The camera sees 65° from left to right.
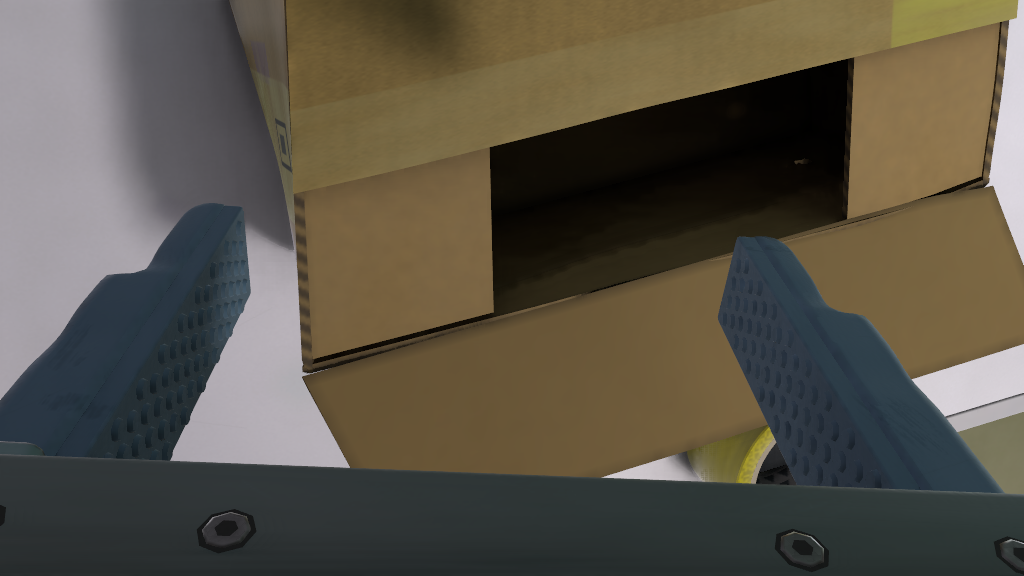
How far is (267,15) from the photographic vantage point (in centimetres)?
23.9

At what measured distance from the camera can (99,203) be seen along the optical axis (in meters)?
0.327

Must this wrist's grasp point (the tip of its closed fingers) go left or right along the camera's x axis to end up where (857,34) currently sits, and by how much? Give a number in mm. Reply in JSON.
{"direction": "right", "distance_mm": 113}

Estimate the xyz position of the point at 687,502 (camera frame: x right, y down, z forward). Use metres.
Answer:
(0.017, 0.020, 0.076)

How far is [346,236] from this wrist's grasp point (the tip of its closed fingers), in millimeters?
89

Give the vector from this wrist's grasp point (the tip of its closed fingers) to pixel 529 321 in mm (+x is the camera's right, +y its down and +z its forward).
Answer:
(10, 16, 98)

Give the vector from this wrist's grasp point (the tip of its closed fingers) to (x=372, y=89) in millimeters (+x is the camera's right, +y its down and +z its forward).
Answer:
(-34, -49, 56)

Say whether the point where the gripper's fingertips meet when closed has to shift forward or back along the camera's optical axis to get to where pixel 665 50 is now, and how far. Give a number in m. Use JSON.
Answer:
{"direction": "forward", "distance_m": 0.076}

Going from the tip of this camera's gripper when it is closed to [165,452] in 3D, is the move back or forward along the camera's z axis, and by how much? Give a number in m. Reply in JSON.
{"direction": "back", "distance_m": 0.045}

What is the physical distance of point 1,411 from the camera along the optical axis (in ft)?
0.322

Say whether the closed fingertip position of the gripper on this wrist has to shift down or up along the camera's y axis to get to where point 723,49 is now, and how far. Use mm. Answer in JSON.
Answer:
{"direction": "up", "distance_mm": 67}

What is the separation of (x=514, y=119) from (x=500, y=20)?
2.7cm

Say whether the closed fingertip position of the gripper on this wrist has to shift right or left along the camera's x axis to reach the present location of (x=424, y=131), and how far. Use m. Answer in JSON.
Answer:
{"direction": "left", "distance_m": 0.020}

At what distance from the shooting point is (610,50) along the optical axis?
0.771 ft

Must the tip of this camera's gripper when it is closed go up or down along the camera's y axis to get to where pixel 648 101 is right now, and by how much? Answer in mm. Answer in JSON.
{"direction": "up", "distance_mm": 52}

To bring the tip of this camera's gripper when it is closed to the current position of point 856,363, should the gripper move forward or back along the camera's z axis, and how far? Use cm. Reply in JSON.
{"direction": "back", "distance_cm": 4.1}

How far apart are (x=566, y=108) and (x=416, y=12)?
51mm

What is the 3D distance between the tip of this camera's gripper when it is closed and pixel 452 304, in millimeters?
94

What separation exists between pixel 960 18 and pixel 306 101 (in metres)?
0.210

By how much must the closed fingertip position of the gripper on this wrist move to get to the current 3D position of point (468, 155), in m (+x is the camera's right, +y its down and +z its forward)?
(-0.009, -0.035, 0.077)
